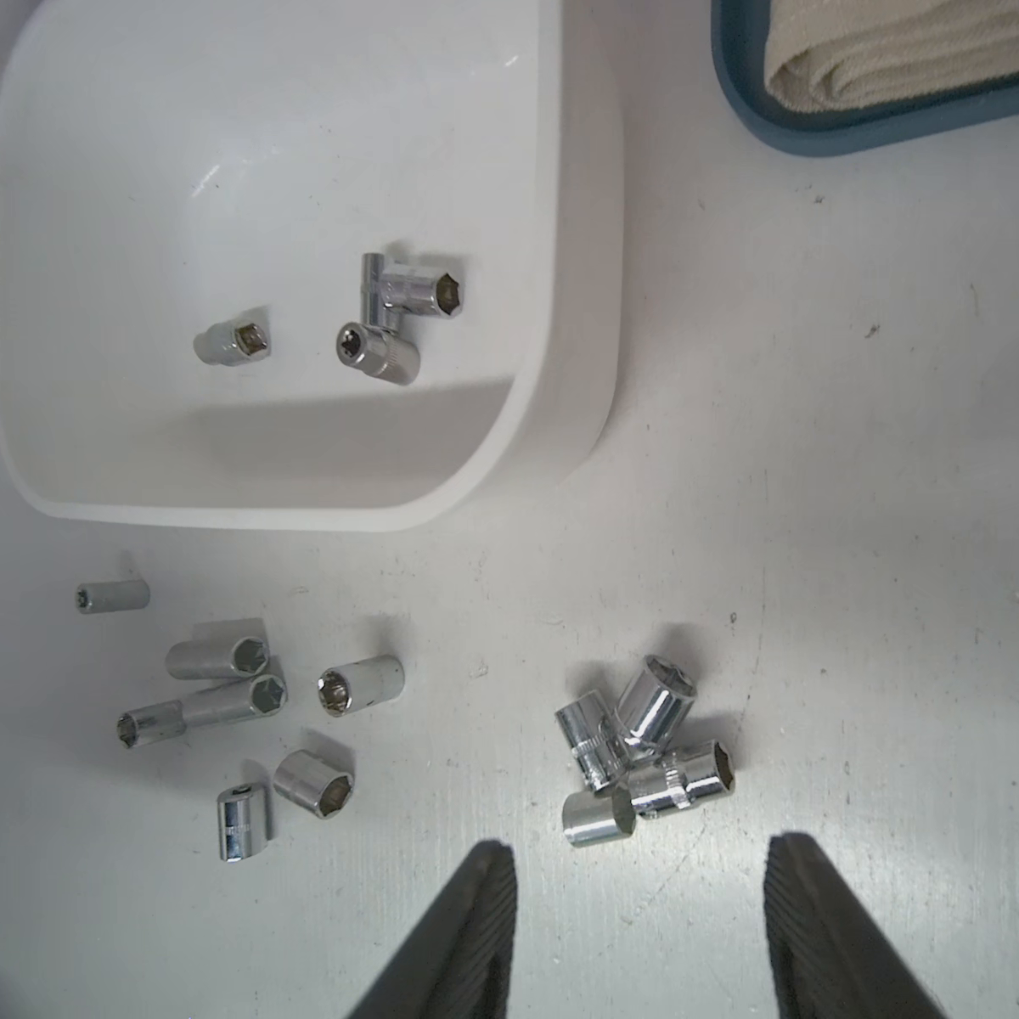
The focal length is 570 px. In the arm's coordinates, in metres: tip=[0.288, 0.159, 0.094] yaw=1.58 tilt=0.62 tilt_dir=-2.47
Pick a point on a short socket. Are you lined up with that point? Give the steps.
Short socket: pixel (588, 723)
Spot straight below the gripper: (716, 713)
Error right in the image ≈ -0.036 m
Error up in the image ≈ -0.006 m
Image right, in the arm's axes = (cos(yaw), sin(yaw)) = (cos(1.58), sin(1.58)) = (-0.009, 1.000)
Image up, in the arm's axes = (-sin(yaw), cos(yaw)) = (-1.000, -0.009)
Move = error right × image right + error up × image up = -0.036 × (-0.009, 1.000) + (-0.006) × (-1.000, -0.009) = (0.006, -0.036) m
Target = tip + move = (0.288, 0.159) + (0.006, -0.036) = (0.294, 0.123) m
Distance to move = √(0.006² + (-0.036)²) = 0.036 m
Lined up (within 0.02 m)? 0.036 ≥ 0.02, so no
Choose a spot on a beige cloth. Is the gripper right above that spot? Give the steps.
Beige cloth: pixel (854, 54)
Spot straight below the gripper: (716, 713)
Error right in the image ≈ 0.036 m
Error up in the image ≈ 0.160 m
Image right, in the arm's axes = (cos(yaw), sin(yaw)) = (cos(1.58), sin(1.58)) = (-0.009, 1.000)
Image up, in the arm's axes = (-sin(yaw), cos(yaw)) = (-1.000, -0.009)
Move = error right × image right + error up × image up = 0.036 × (-0.009, 1.000) + 0.160 × (-1.000, -0.009) = (-0.160, 0.035) m
Target = tip + move = (0.288, 0.159) + (-0.160, 0.035) = (0.128, 0.194) m
Distance to move = √((-0.160)² + 0.035²) = 0.164 m
Lined up (within 0.02 m)? 0.164 ≥ 0.02, so no
